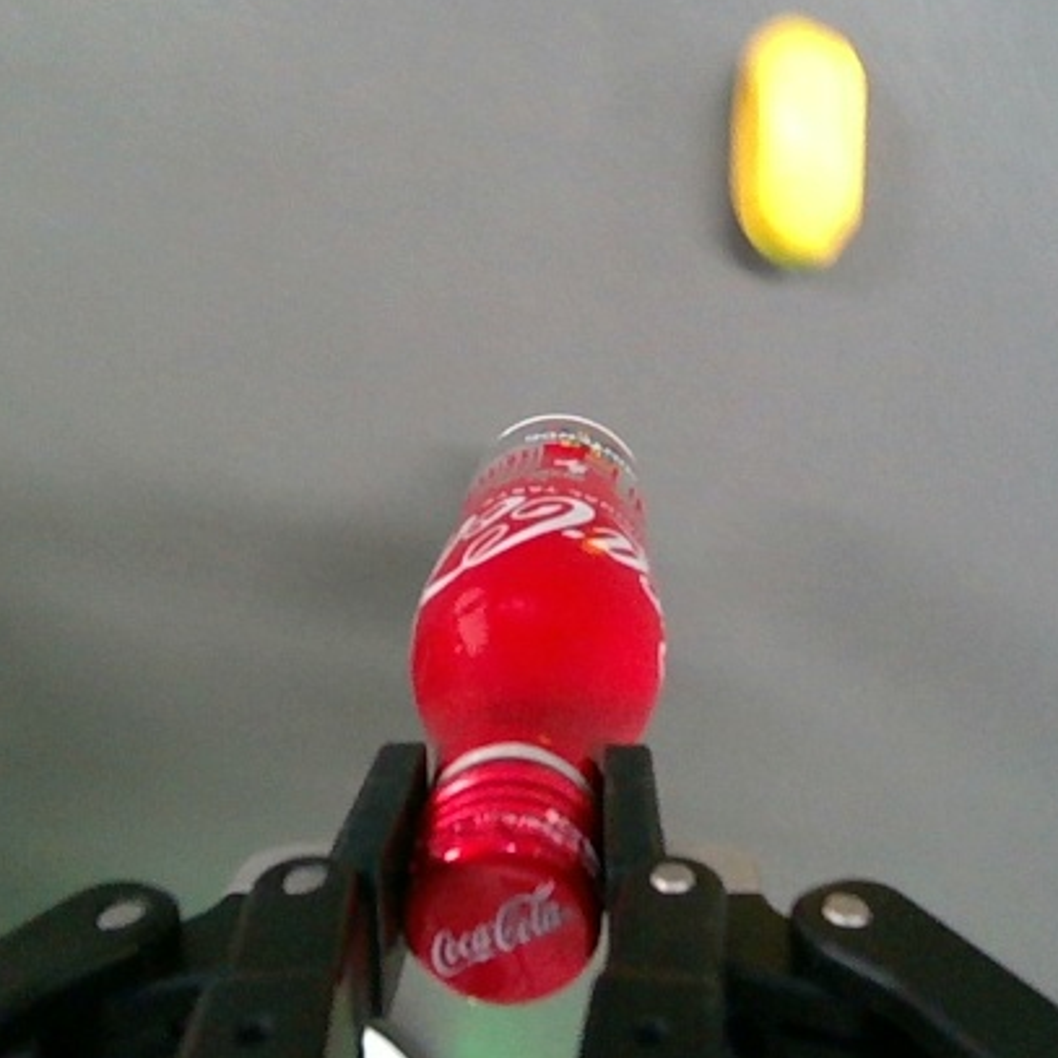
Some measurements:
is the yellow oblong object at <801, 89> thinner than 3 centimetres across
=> No
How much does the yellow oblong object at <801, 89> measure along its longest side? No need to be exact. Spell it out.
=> Ten centimetres
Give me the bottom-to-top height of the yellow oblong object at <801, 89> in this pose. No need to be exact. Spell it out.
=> Five centimetres
